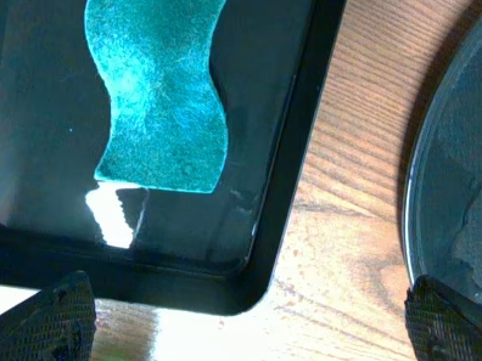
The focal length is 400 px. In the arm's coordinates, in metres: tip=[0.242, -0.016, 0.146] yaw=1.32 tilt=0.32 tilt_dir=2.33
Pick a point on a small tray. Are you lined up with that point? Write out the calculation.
Small tray: pixel (13, 120)
Going straight down, the gripper lands at: (209, 174)
Error right in the image ≈ -0.108 m
Error up in the image ≈ 0.028 m
Image right, in the arm's axes = (cos(yaw), sin(yaw)) = (cos(1.32), sin(1.32)) = (0.248, 0.969)
Image up, in the arm's axes = (-sin(yaw), cos(yaw)) = (-0.969, 0.248)
Move = error right × image right + error up × image up = -0.108 × (0.248, 0.969) + 0.028 × (-0.969, 0.248) = (-0.054, -0.098) m
Target = tip + move = (0.242, -0.016) + (-0.054, -0.098) = (0.188, -0.114) m
Length of the move = √((-0.054)² + (-0.098)²) = 0.112 m
Lined up (within 0.02 m)? 0.112 ≥ 0.02, so no
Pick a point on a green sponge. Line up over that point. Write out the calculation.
Green sponge: pixel (155, 5)
Going straight down, the gripper lands at: (209, 174)
Error right in the image ≈ -0.027 m
Error up in the image ≈ 0.088 m
Image right, in the arm's axes = (cos(yaw), sin(yaw)) = (cos(1.32), sin(1.32)) = (0.248, 0.969)
Image up, in the arm's axes = (-sin(yaw), cos(yaw)) = (-0.969, 0.248)
Move = error right × image right + error up × image up = -0.027 × (0.248, 0.969) + 0.088 × (-0.969, 0.248) = (-0.092, -0.004) m
Target = tip + move = (0.242, -0.016) + (-0.092, -0.004) = (0.150, -0.020) m
Length of the move = √((-0.092)² + (-0.004)²) = 0.092 m
Already lined up (within 0.02 m)? 0.092 ≥ 0.02, so no
